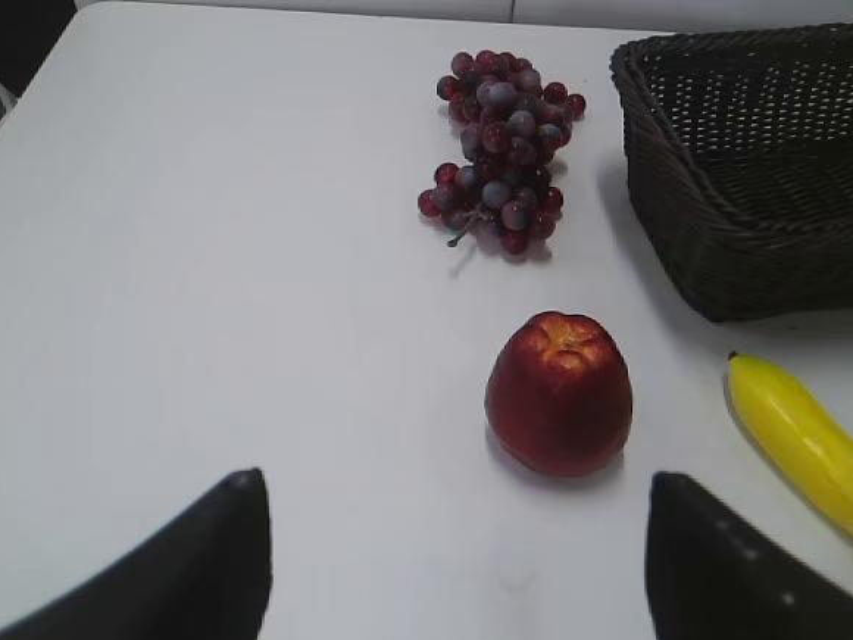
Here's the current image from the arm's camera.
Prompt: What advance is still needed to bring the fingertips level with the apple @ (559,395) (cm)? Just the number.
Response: 20.1

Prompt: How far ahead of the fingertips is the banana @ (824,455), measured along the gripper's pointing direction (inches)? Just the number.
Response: 8.5

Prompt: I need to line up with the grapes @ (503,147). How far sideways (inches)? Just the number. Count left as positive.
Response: -1.3

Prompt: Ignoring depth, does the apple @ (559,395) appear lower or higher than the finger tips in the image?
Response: higher

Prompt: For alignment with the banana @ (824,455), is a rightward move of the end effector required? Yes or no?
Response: yes

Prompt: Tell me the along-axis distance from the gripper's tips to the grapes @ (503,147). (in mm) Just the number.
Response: 378

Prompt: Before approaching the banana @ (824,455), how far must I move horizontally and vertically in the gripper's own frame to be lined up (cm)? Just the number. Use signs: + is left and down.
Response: -18.4, 11.1

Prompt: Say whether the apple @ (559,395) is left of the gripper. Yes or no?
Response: no

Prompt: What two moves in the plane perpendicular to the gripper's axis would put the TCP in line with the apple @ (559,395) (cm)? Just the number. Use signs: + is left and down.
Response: -4.9, 7.1

